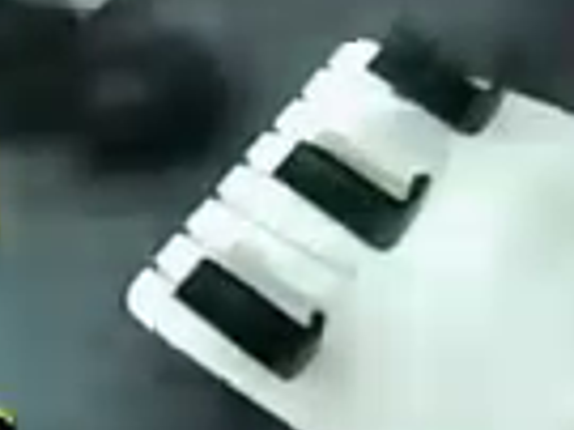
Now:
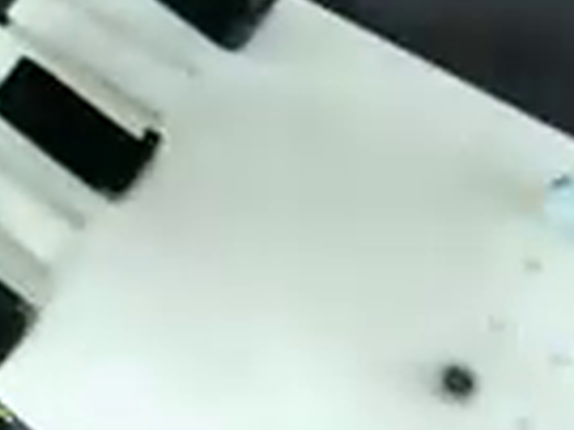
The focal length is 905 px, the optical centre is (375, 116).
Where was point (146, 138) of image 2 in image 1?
[406, 199]
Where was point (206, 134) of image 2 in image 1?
[454, 193]
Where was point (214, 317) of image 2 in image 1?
[471, 328]
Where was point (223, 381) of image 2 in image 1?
[480, 377]
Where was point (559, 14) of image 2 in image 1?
out of view
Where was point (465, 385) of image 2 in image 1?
out of view
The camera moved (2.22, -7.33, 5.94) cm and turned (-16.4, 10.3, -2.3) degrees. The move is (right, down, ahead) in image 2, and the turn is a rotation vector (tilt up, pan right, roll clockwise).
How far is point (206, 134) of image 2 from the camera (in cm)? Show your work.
Same point in image 1: (454, 193)
Lens distortion: small
Corrected for the turn = (454, 193) rotated by (16.4, -10.3, 2.3) degrees = (292, -70)
Disparity in y = -70 - 134 = -204 px
Pixels from centre = -70 - 116 = -186 px
Depth = (focal length * move down - pixels from centre * move ahead) / disparity = (905 * (-7.33) - (-186) * 5.94) / (-204) = (-6633.65 - (-1104.84)) / (-204) = -5528.81 / (-204) = 27.1 cm
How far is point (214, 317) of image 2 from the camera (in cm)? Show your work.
Same point in image 1: (471, 328)
Lens distortion: too large to triangulate
Estimated depth ≈ 25.2 cm
